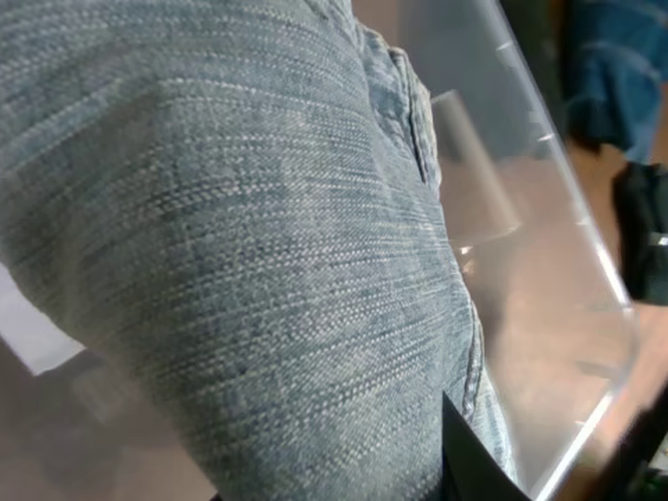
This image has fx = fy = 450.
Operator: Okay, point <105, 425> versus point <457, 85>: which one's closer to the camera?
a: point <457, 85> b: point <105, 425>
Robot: b
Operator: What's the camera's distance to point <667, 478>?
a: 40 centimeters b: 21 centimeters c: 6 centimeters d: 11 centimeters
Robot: a
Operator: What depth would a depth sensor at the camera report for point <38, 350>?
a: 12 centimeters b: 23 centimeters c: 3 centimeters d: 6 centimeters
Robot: b
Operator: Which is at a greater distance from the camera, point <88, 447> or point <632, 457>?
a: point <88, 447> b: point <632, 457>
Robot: b
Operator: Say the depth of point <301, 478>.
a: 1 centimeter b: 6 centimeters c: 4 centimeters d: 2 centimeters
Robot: b
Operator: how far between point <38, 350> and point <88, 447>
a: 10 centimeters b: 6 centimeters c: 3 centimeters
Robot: b
